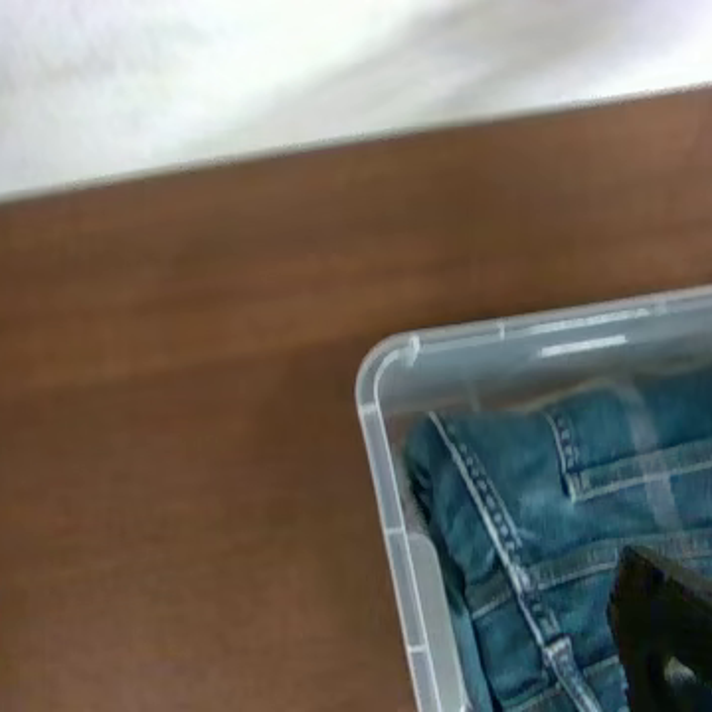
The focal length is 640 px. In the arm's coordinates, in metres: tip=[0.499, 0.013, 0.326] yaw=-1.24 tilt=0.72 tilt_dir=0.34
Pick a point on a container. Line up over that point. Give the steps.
Container: pixel (481, 364)
Where the gripper would land: (304, 545)
Error right in the image ≈ 0.096 m
Error up in the image ≈ 0.096 m
Image right, in the arm's axes = (cos(yaw), sin(yaw)) = (cos(-1.24), sin(-1.24)) = (0.325, -0.946)
Image up, in the arm's axes = (-sin(yaw), cos(yaw)) = (0.946, 0.325)
Move = error right × image right + error up × image up = 0.096 × (0.325, -0.946) + 0.096 × (0.946, 0.325) = (0.122, -0.060) m
New position = tip + move = (0.499, 0.013) + (0.122, -0.060) = (0.621, -0.047) m
Distance to move = √(0.122² + (-0.060)²) = 0.136 m
Lined up before the move (within 0.02 m)? 0.136 ≥ 0.02, so no
